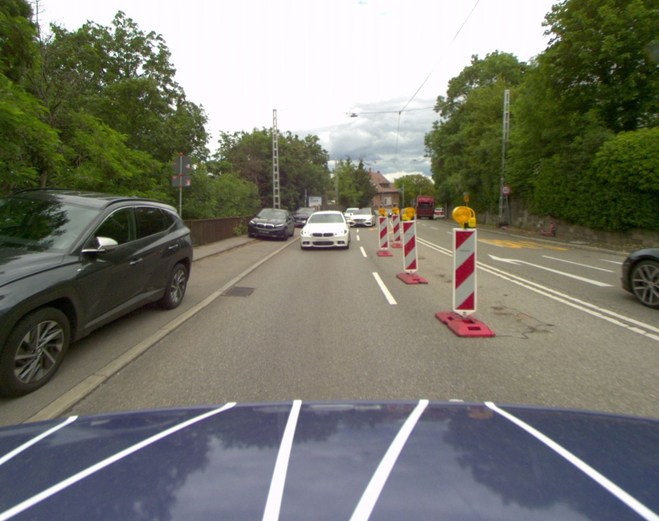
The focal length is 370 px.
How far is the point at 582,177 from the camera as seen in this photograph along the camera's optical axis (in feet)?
54.8

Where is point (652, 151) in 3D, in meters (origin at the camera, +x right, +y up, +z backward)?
(10.44, 3.62, -12.82)

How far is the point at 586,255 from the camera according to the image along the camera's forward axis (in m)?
14.5

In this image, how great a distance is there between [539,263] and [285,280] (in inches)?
298

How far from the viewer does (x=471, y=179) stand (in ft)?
111

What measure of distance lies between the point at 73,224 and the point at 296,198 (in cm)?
3715

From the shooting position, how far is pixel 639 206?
14058 millimetres

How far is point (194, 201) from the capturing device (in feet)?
48.5

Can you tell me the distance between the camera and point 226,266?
406 inches

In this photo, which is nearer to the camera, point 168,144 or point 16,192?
point 16,192

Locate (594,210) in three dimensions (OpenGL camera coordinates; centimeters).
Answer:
(1097, 221, -1654)

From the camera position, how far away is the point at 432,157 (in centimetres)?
5948

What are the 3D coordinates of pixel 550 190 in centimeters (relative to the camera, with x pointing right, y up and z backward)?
(1097, 363, -1954)

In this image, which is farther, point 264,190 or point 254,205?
point 264,190

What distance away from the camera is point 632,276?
996 cm

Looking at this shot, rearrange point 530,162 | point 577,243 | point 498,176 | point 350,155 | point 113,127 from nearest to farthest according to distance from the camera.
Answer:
point 577,243
point 113,127
point 530,162
point 498,176
point 350,155

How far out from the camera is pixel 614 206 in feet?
49.4

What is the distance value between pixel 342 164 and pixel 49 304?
63680mm

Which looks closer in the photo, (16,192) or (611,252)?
(16,192)

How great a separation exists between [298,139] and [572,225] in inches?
1420

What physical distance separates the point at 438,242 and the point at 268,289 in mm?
11655

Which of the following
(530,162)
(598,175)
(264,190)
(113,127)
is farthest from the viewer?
(264,190)

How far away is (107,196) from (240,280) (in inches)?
190
